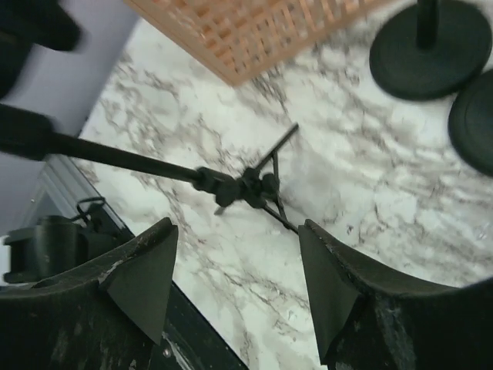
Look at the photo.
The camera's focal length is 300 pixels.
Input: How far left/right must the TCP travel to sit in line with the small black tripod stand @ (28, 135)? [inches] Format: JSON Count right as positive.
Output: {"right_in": -3.6}
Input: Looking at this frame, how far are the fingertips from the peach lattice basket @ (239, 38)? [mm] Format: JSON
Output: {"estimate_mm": 270}
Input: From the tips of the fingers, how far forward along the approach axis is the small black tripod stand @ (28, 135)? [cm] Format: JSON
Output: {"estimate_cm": 2.2}
